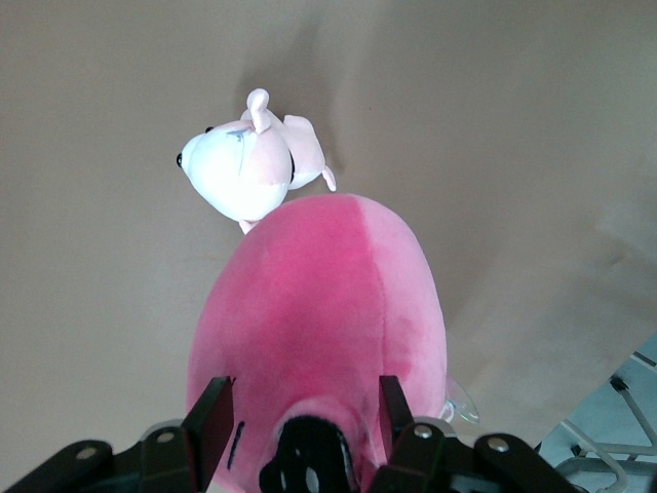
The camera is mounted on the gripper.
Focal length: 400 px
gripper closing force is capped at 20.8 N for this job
(1) How long would a straight line from the toy at (319,298) to point (281,297) be (mm)?
Solution: 17 mm.
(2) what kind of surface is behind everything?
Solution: a plain beige surface
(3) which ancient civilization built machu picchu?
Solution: the inca built it in the 15th century.
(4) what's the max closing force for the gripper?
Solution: 20.8 N
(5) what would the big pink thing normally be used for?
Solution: cuddling or playing with
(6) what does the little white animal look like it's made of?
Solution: soft plush fabric
